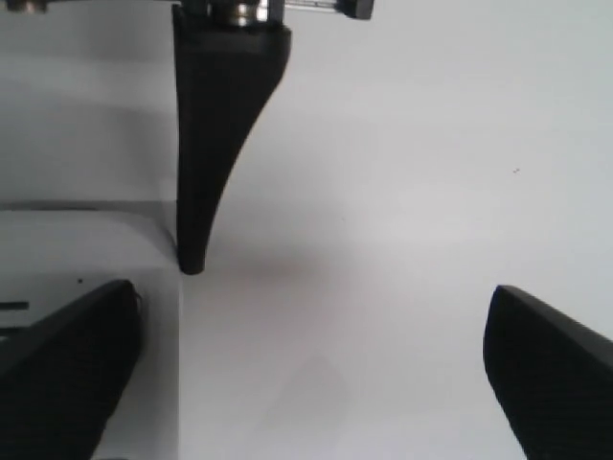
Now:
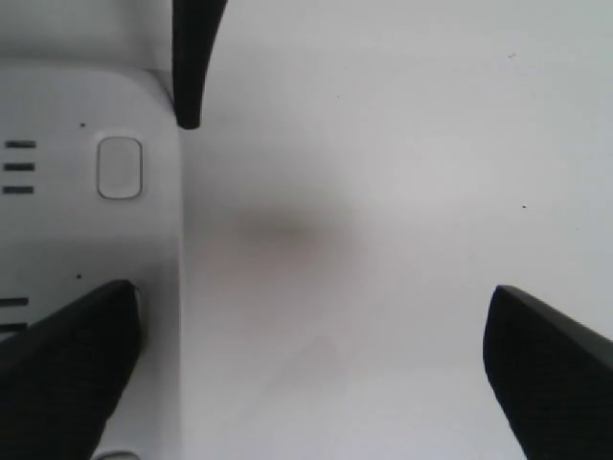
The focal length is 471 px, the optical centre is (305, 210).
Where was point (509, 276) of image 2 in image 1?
hidden
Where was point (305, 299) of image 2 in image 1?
[336, 438]
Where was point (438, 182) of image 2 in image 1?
[474, 295]
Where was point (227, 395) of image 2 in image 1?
out of view
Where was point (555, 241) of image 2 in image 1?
hidden
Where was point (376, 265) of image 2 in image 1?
[414, 394]
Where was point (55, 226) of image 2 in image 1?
hidden
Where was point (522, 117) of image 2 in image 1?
[556, 221]
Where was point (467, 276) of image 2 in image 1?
hidden
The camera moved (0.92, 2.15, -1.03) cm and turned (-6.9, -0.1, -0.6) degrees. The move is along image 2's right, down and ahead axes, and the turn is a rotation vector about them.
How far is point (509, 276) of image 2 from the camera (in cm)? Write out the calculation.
Match in image 1: hidden, so can't triangulate
Depth by eye ≈ 18.6 cm
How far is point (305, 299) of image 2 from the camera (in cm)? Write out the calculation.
Match in image 1: (336, 438)
Lens distortion: small
Corrected for the turn = (336, 438) rotated by (6.9, 0.1, 0.6) degrees = (333, 372)
Disparity in y = 372 - 299 = 73 px
Pixels from centre = 372 - 210 = 162 px
Depth = (focal length × move down - pixels from centre × move ahead) / disparity = (471 × 2.15 - 162 × (-1.03)) / 73 = (1012.65 - (-166.86)) / 73 = 1179.51 / 73 = 16.2 cm
